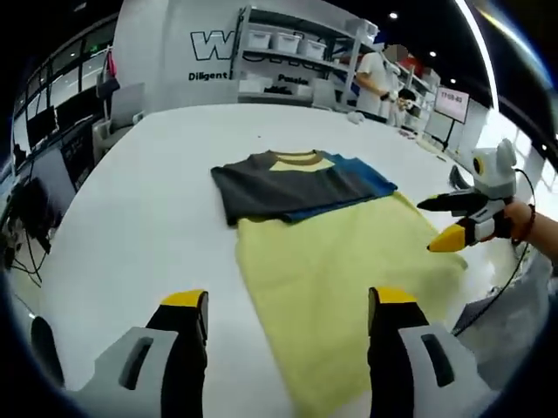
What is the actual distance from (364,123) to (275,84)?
1919 mm

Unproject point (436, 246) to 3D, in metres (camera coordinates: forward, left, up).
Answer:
(0.147, -0.166, -0.040)

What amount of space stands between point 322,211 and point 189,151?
1.062 feet

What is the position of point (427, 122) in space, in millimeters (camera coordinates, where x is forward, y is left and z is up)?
(3151, -3571, 2154)

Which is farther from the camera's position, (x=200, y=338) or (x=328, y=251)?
(x=328, y=251)

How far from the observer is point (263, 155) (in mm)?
383

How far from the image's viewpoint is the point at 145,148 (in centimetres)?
37.7

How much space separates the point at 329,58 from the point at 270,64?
40.30 inches

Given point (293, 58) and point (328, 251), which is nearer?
point (328, 251)

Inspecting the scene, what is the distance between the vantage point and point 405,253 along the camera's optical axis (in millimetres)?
231

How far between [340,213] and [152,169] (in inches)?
14.62

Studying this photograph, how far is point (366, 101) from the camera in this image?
4.255 feet

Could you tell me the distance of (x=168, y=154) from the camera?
357 millimetres

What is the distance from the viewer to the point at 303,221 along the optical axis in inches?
9.96

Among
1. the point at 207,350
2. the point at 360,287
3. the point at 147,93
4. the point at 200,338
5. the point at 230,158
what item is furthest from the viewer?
the point at 147,93

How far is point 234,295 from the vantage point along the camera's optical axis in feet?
0.532

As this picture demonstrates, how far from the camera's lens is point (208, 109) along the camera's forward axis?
746 millimetres

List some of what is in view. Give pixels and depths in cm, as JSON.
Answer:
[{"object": "standing person", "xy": [370, 74], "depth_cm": 118.2}, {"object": "white table", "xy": [131, 200], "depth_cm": 23.1}]
